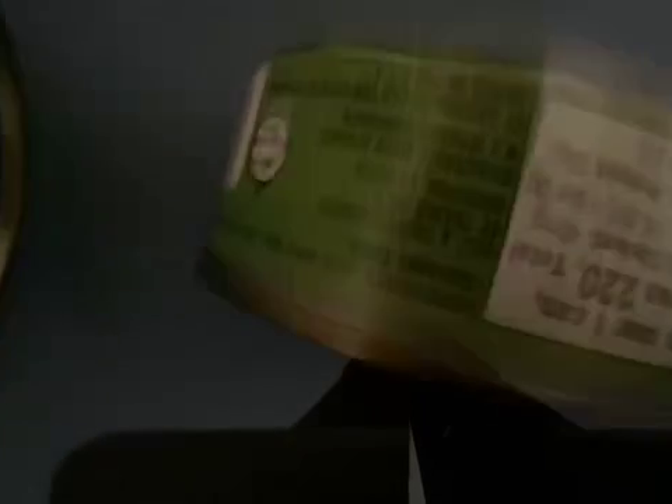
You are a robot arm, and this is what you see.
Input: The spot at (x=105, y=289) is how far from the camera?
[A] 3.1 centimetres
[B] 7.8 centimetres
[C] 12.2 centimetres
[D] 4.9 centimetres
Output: C
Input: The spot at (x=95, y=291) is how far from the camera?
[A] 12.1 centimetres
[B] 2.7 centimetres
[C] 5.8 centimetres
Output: A
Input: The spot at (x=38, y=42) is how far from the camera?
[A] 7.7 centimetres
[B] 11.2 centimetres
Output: B
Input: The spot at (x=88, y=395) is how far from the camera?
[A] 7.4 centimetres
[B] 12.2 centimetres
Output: B
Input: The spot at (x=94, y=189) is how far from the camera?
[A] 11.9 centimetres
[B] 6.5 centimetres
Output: A
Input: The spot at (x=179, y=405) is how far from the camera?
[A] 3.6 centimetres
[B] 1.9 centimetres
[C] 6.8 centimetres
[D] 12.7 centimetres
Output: D
